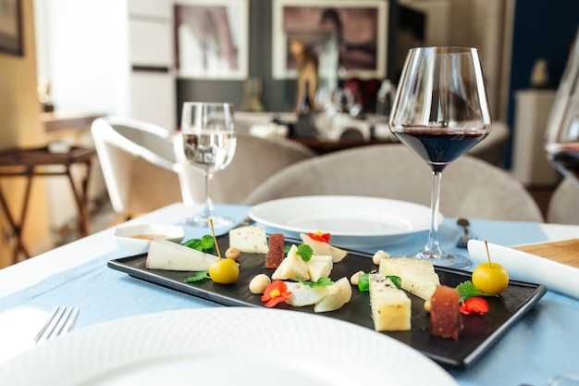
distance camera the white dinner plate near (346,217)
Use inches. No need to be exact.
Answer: It's 47 in away.
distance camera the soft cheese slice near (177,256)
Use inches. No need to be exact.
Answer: It's 34 in away.
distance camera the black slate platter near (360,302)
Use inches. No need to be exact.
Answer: It's 31 in away.
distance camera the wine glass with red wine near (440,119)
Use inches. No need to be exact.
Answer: It's 38 in away.
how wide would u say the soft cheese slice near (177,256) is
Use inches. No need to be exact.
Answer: Just about 1 in.
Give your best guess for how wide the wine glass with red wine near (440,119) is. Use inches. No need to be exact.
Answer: Probably around 4 in.
